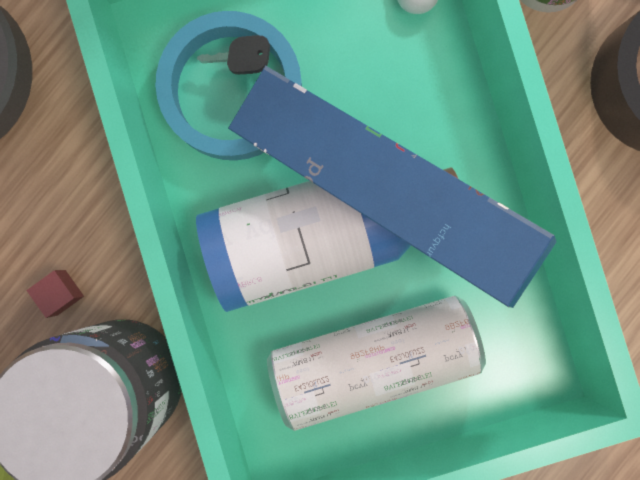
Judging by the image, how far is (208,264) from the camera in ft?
1.490

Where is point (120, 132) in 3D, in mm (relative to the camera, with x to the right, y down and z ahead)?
(-119, -64, 450)

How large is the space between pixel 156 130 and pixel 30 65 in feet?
0.318

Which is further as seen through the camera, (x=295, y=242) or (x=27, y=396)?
(x=295, y=242)

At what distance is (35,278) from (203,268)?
4.61 inches

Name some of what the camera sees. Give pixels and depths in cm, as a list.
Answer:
- jar [85, 401]: 38.7 cm
- bottle [289, 244]: 45.5 cm

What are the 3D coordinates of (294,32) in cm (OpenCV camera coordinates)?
(-1.8, -14.4, 52.4)

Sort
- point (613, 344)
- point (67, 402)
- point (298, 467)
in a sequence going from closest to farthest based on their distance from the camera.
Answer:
1. point (67, 402)
2. point (613, 344)
3. point (298, 467)

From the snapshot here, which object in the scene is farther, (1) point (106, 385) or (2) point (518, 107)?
(2) point (518, 107)

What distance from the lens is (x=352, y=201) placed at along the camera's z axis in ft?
1.376

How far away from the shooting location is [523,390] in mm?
518

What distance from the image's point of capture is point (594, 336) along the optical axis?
0.460 metres

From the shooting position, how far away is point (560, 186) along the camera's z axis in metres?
0.449

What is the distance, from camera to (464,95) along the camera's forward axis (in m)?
0.523

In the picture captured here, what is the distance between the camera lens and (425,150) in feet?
1.712

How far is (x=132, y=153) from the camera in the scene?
44.9 centimetres

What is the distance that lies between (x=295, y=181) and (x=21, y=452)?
0.243 meters

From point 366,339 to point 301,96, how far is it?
0.510ft
